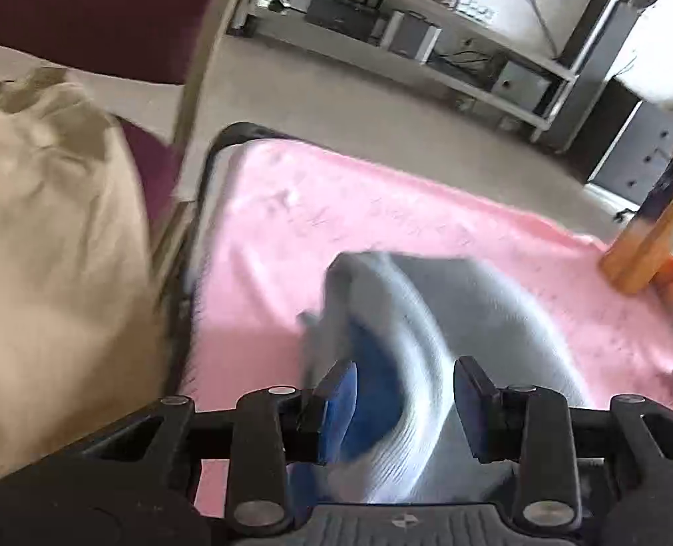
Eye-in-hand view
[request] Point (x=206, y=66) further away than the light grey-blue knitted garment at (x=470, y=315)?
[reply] Yes
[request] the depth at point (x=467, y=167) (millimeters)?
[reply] 1946
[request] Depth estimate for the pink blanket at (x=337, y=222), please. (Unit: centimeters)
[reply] 54.4
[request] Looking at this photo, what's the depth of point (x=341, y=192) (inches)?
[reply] 23.6
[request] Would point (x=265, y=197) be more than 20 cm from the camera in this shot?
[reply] Yes
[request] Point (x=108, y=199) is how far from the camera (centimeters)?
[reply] 31.2
